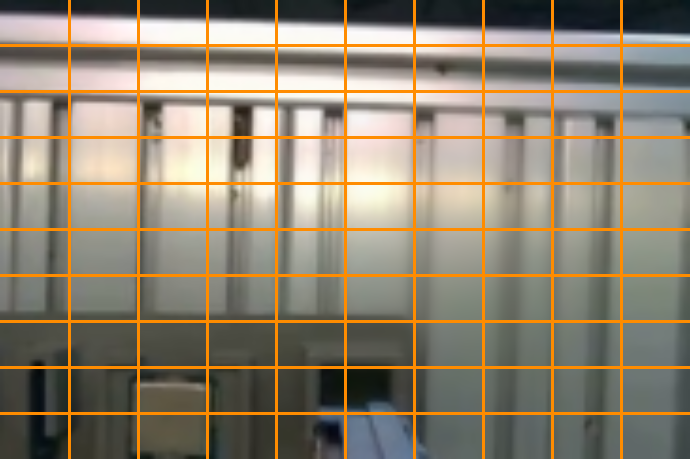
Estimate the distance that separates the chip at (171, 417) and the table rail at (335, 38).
17.8 centimetres
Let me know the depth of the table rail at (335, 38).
38.5 centimetres
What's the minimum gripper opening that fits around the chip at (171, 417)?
3.5 centimetres
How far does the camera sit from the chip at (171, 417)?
36.6 centimetres
